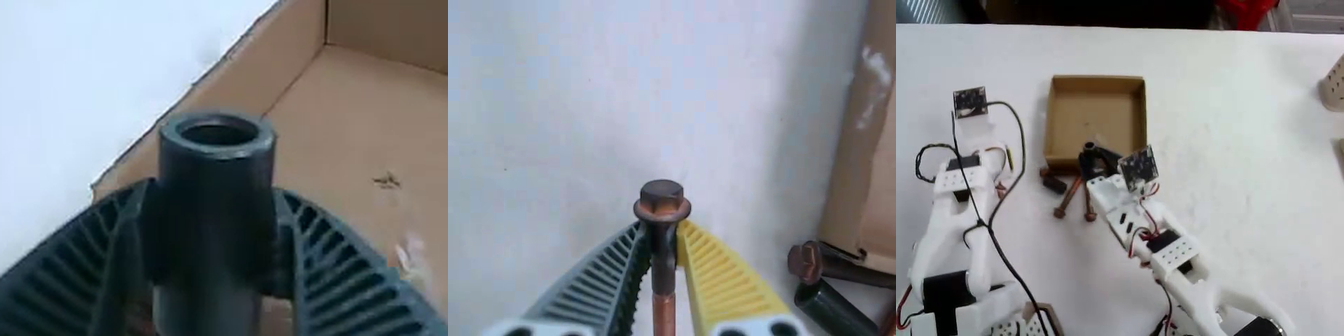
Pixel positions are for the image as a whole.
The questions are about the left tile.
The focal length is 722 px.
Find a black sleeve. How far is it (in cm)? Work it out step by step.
Pixel: (215, 185)
Opposite edges: (161, 228), (277, 236)
Span in the image = √((277 - 161)² + (236 - 228)²) = 116 px
Physical span ≈ 1.9 cm
Distance = focal length · physical span / span in the image = 722 · 1.9 / 116 = 11.8 cm
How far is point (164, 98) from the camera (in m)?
0.29
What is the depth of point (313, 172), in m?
0.25
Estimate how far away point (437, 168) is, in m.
0.25
